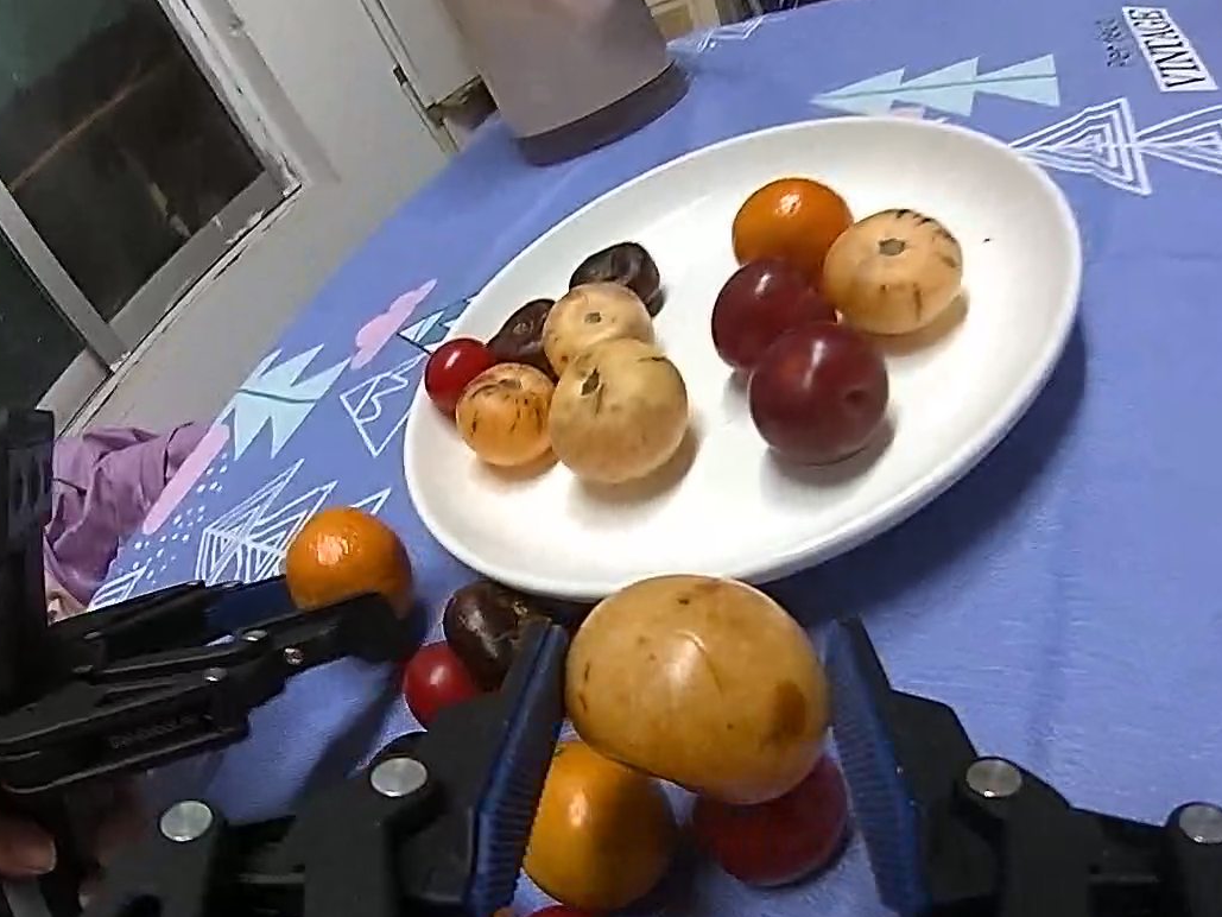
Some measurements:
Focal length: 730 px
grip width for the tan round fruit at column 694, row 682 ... 1.7in
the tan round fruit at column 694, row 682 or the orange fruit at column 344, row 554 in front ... the tan round fruit
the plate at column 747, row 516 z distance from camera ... 8.4in
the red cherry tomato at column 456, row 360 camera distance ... 10.9in
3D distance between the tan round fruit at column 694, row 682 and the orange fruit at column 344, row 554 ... 6.4in
